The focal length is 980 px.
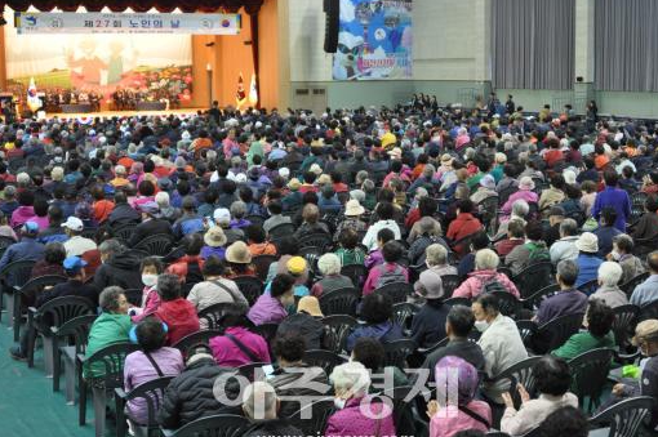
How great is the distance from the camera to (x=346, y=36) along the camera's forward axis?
35925 millimetres

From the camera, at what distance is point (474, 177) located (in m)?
14.1

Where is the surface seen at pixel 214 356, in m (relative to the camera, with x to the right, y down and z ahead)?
(-0.73, 0.88, 6.32)

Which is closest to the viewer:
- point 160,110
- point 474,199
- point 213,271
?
point 213,271

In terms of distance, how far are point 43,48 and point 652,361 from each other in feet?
120

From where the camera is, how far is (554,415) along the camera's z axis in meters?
4.48

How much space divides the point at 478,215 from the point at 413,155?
4073 millimetres

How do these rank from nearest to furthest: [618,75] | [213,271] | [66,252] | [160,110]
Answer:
[213,271] < [66,252] < [618,75] < [160,110]

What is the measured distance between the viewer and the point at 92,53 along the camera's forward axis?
131ft

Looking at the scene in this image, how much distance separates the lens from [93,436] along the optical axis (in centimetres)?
741

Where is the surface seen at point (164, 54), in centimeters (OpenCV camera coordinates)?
(-695, -693, 4156)

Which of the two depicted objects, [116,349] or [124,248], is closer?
[116,349]

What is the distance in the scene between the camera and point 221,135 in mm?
21362

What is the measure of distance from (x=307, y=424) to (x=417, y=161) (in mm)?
10629

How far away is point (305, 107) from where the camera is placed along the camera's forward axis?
3616 centimetres

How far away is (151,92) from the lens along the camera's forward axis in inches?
1626

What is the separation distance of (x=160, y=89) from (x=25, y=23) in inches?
444

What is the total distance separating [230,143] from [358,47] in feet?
57.2

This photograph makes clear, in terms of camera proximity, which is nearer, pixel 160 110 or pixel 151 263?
pixel 151 263

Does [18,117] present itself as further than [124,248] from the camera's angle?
Yes

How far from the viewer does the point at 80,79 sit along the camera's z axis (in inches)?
1569

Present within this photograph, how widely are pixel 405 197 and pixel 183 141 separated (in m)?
8.10

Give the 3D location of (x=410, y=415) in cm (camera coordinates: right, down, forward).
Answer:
(50, 120, 601)
